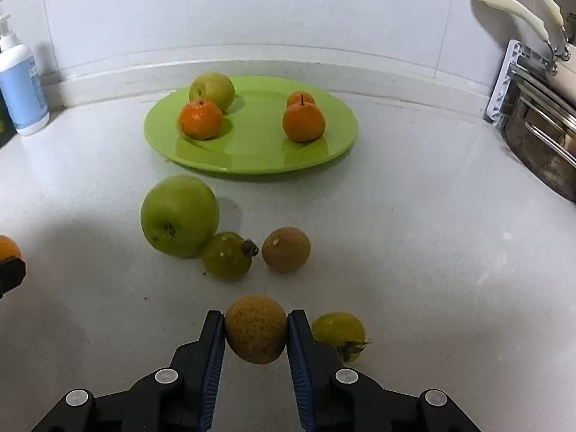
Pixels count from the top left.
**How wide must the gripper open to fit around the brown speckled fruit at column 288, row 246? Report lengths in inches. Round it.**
1in.

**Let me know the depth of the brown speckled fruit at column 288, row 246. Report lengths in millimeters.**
174mm.

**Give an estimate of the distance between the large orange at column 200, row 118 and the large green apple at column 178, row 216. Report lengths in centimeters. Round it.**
14cm.

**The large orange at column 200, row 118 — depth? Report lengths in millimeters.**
263mm.

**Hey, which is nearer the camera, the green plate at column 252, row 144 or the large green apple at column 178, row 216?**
The large green apple.

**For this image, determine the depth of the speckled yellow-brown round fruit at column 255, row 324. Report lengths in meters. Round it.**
0.11m.

